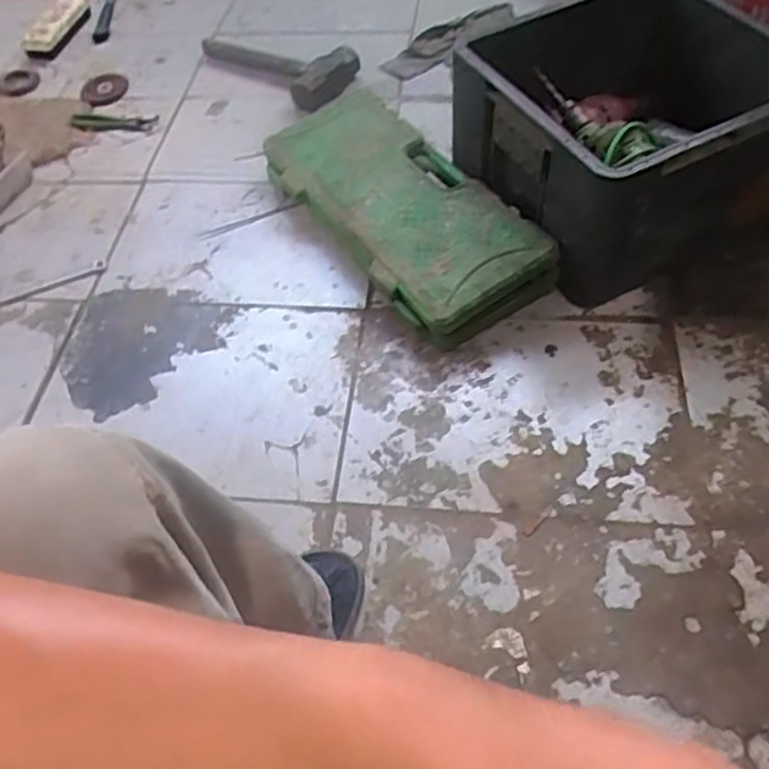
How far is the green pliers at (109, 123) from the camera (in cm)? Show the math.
Opposite edges: (69, 121), (156, 124)
True size parallel to the image plane ~ 15.0 cm
Size in pixels = sqrt((156 - 69)**2 + (124 - 121)**2) = 87 px
Focal length ~ 740 px
Depth = focal length * true size / size in pixels = 740 * 15.0 / 87 = 127.6 cm
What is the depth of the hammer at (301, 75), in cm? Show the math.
Opposite edges: (206, 55), (360, 64)
True size parallel to the image plane ~ 27.9 cm
Size in pixels = sqrt((360 - 206)**2 + (64 - 55)**2) = 154 px
Depth = focal length * true size / size in pixels = 740 * 27.9 / 154 = 134.1 cm
